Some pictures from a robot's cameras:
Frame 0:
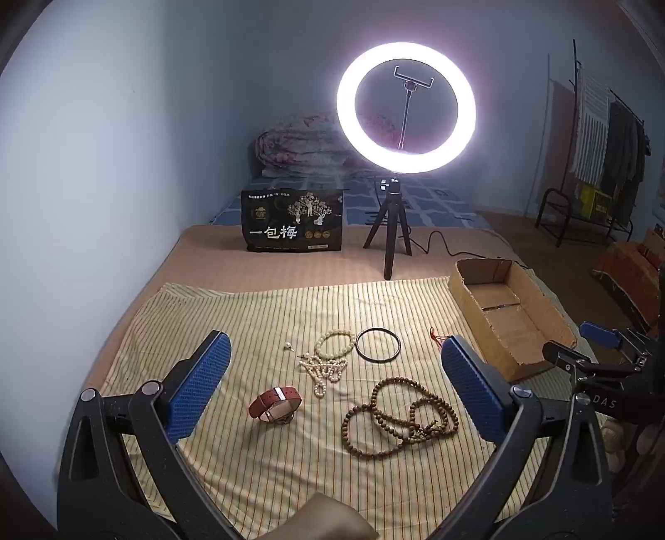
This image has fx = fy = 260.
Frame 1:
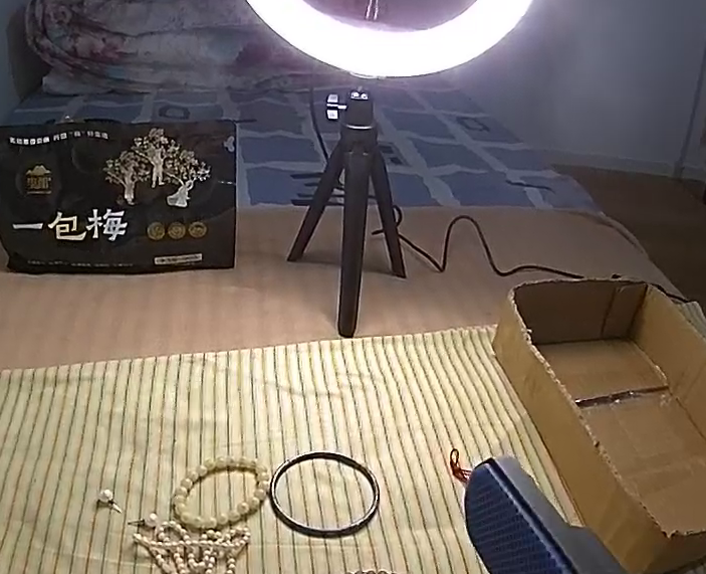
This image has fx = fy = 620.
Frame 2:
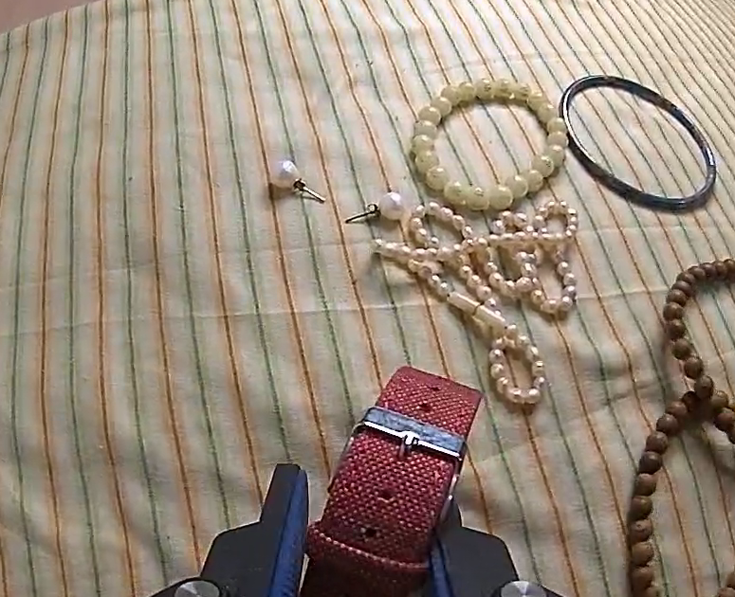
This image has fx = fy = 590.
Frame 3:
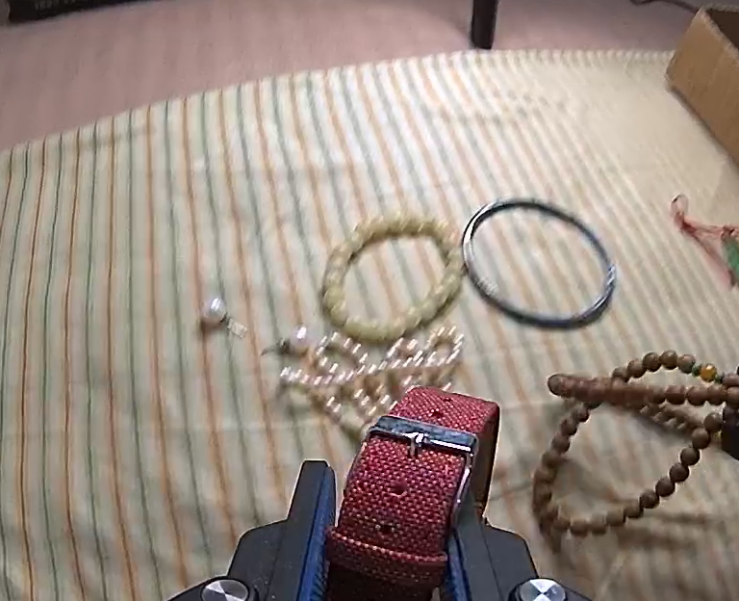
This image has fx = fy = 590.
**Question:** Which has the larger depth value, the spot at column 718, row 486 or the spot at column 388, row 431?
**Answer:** The spot at column 718, row 486.

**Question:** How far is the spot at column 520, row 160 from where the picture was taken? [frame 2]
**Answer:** About 19 cm.

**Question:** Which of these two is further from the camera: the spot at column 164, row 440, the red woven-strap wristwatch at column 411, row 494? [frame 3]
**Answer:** The spot at column 164, row 440.

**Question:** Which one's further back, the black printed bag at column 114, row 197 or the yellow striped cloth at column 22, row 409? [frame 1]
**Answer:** The black printed bag.

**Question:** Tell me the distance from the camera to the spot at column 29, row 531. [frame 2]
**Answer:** About 12 cm.

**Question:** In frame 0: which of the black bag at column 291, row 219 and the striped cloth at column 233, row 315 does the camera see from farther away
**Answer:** The black bag.

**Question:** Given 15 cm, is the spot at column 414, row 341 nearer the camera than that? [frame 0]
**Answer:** No.

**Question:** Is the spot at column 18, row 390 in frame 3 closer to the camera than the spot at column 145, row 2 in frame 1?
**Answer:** Yes.

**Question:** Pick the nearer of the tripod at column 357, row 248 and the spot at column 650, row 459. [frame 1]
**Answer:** The spot at column 650, row 459.

